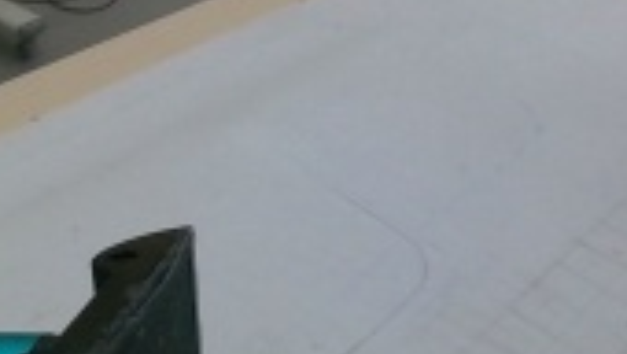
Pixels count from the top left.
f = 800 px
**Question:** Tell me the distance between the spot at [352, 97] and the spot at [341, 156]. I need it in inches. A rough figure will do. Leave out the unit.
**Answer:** 2

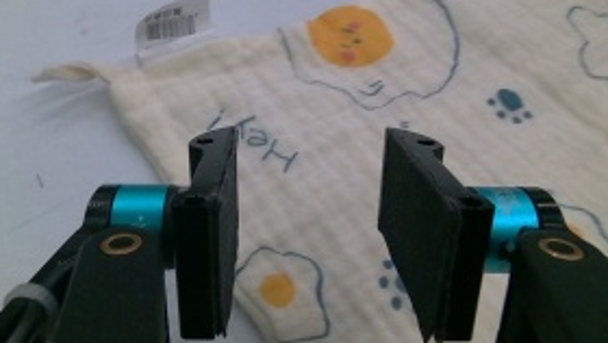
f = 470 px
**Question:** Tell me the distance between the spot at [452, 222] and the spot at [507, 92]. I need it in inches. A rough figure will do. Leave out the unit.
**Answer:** 5

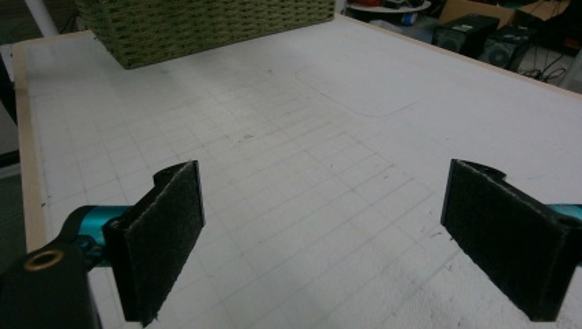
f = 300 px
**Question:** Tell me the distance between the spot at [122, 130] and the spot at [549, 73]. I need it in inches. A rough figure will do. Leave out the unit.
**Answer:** 98

